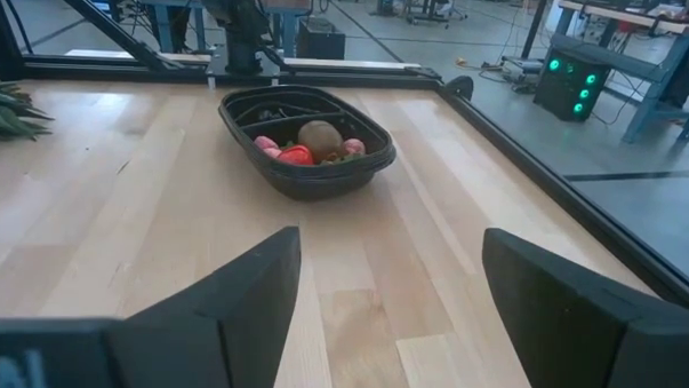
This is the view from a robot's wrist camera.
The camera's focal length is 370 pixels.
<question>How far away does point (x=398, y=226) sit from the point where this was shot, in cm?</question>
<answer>Roughly 36.8 centimetres.</answer>
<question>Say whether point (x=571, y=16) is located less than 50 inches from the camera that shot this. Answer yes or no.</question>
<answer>no</answer>
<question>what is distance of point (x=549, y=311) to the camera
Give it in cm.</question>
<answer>That's 7.4 centimetres.</answer>
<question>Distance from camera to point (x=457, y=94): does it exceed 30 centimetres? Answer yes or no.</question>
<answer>yes</answer>
